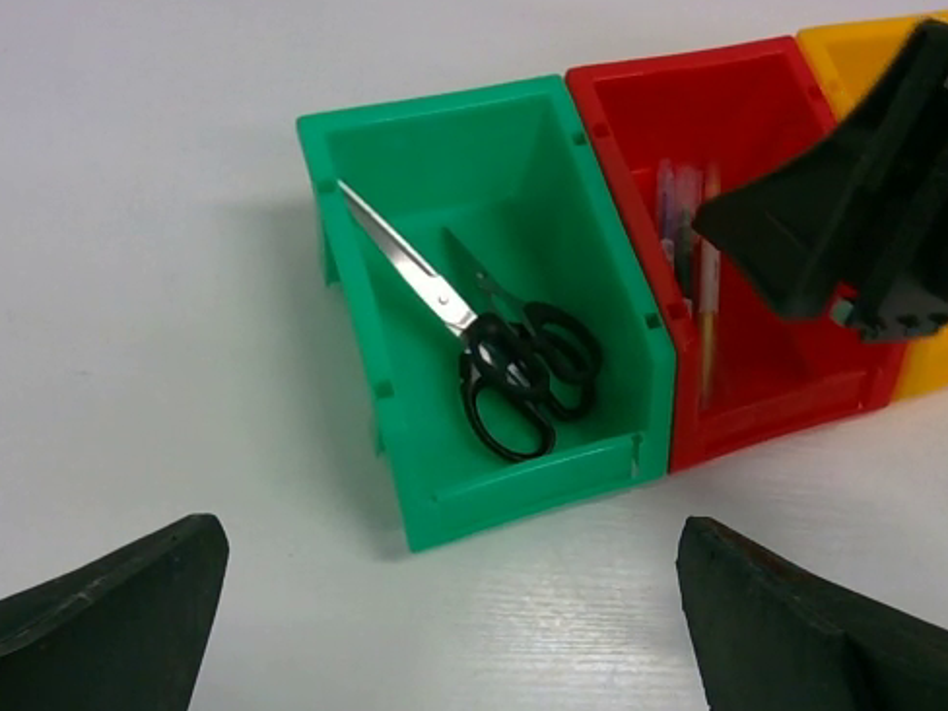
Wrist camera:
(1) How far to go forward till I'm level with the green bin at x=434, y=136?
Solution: The green bin at x=434, y=136: 222 mm.
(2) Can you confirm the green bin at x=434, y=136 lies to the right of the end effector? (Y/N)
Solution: N
